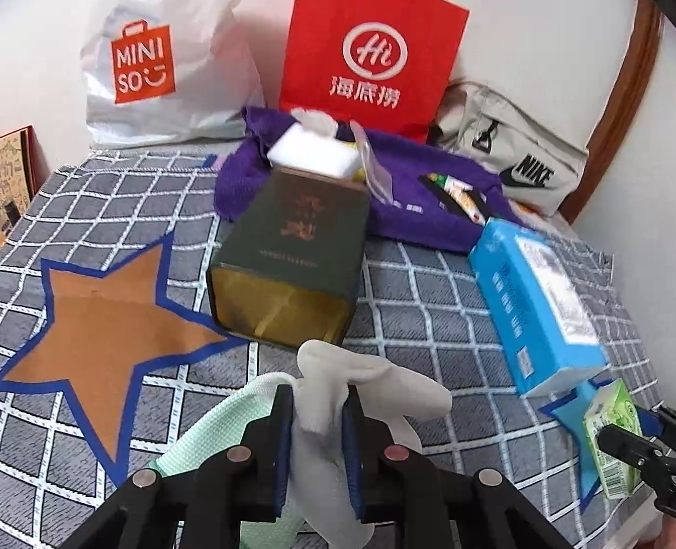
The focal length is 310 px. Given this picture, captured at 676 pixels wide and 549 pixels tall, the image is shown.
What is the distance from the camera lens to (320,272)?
155 mm

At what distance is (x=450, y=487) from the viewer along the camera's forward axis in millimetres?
62

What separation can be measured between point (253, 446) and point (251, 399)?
2.2cm

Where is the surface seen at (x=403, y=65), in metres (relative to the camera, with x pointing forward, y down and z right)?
(0.348, -0.291, 0.094)

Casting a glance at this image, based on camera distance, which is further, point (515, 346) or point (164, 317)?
point (515, 346)

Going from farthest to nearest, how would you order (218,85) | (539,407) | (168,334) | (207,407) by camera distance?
(218,85), (539,407), (168,334), (207,407)

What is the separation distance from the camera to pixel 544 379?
7.12 inches

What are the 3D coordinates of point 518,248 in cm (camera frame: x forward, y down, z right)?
(24.5, -2.8, 16.3)

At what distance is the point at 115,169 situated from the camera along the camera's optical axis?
279mm

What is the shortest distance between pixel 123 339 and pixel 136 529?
0.16 metres

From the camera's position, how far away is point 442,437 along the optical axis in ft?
0.56

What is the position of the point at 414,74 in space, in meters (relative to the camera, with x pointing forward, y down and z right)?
(0.358, -0.284, 0.110)

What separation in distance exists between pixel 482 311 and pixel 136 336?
28.0 cm

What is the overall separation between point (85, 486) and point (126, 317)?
11.5 cm

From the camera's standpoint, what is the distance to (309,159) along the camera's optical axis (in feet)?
0.92

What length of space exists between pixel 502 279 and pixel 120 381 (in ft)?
0.98

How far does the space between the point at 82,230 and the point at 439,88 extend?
47.3 centimetres

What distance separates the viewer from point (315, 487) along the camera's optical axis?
78mm

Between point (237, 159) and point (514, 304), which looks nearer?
point (514, 304)

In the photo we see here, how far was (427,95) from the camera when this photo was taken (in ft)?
1.26

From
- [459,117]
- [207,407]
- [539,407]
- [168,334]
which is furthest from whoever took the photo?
[459,117]

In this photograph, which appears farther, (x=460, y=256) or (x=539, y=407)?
(x=460, y=256)

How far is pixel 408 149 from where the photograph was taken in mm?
428
